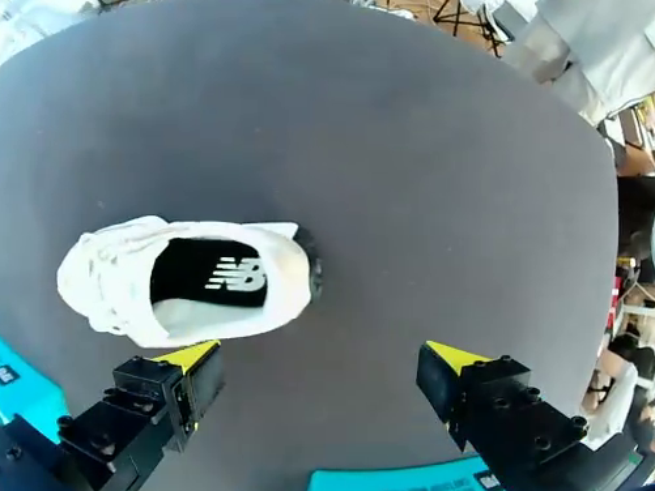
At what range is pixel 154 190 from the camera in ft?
0.847

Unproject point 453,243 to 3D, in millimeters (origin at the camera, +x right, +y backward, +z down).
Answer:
(144, -295, -2)

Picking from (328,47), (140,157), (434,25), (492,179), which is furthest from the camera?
(434,25)

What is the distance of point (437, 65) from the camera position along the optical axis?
29.4cm

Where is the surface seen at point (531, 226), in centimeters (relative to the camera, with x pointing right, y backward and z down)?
(28.6, -31.0, -2.5)

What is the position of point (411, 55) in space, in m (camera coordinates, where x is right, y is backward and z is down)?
(0.112, -0.290, -0.250)

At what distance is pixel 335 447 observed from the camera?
280mm

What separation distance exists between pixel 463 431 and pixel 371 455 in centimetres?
31.1

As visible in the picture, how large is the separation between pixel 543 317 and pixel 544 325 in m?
0.015

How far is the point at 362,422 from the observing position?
0.930 feet

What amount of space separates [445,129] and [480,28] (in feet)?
5.465

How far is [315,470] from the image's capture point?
27.6 centimetres

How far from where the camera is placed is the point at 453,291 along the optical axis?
295 mm

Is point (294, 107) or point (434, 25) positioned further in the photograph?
point (434, 25)

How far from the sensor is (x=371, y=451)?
28.5cm

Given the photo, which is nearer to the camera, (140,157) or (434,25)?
(140,157)

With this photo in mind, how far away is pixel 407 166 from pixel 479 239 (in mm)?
125

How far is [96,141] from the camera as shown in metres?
0.246

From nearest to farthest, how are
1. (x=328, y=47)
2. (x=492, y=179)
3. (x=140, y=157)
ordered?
(x=140, y=157) < (x=328, y=47) < (x=492, y=179)

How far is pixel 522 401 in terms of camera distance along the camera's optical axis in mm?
56

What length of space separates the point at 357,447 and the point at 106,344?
34.5 centimetres

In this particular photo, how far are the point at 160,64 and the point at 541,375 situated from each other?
28.89 inches
